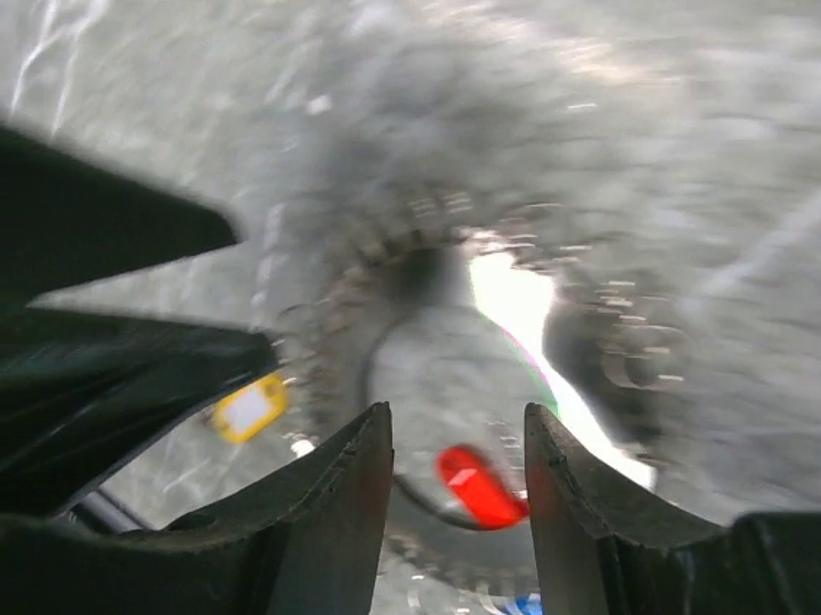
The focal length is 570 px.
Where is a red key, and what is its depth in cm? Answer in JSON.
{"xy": [467, 473], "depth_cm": 21.5}
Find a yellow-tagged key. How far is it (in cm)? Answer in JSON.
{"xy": [243, 413], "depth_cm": 26.1}
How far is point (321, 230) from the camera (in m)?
0.220
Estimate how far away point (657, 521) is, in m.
0.074
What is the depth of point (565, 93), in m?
0.169
